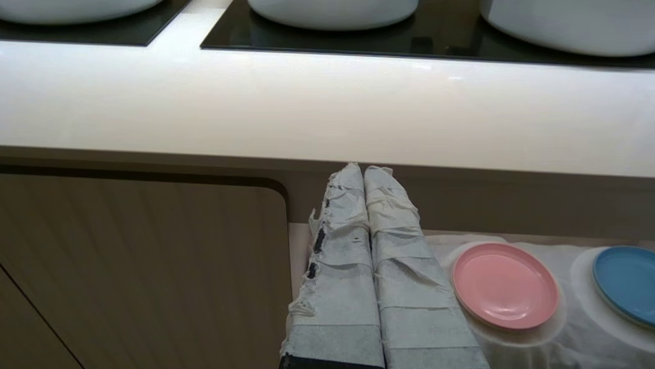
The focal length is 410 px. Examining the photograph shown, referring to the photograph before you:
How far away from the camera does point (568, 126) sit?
1.603 ft

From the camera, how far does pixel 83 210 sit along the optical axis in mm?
483

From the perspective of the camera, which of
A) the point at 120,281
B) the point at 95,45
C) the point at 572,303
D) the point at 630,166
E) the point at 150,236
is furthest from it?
the point at 572,303

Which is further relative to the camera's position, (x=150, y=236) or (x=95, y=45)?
(x=95, y=45)

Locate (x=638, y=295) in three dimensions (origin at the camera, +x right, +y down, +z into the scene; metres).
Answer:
(0.619, 0.221, 0.788)

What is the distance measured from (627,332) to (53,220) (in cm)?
95.5

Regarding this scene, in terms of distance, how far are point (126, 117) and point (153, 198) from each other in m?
0.103

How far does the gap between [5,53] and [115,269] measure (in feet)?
1.207

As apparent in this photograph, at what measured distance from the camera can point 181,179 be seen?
0.447 metres

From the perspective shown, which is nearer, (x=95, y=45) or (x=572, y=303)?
(x=95, y=45)

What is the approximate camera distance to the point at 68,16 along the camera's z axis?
2.204ft

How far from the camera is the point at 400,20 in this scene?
72.1 centimetres

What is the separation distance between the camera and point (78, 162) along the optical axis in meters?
0.447

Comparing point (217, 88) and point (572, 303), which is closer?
point (217, 88)

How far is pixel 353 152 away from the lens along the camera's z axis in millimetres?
438

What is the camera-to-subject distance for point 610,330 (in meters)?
0.741

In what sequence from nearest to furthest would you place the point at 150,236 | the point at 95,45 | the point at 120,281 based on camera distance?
1. the point at 150,236
2. the point at 120,281
3. the point at 95,45

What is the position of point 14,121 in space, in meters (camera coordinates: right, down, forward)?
(-0.358, -0.071, 0.470)

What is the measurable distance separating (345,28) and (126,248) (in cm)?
47.2

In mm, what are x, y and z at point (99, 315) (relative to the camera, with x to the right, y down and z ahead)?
(-358, 206, 628)

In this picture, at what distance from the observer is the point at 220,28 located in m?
0.700

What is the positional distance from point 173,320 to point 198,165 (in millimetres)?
313

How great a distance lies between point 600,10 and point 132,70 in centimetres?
66.7
